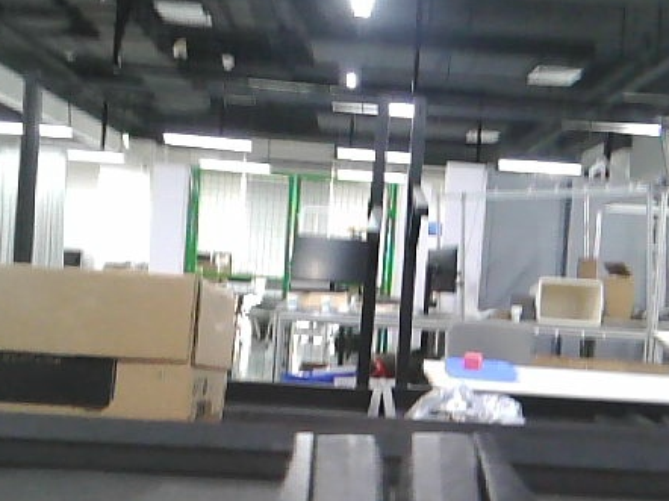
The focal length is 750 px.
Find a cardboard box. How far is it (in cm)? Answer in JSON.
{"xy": [3, 336], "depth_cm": 108.2}
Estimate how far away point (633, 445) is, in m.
1.07
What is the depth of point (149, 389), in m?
1.11
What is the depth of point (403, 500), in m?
0.09
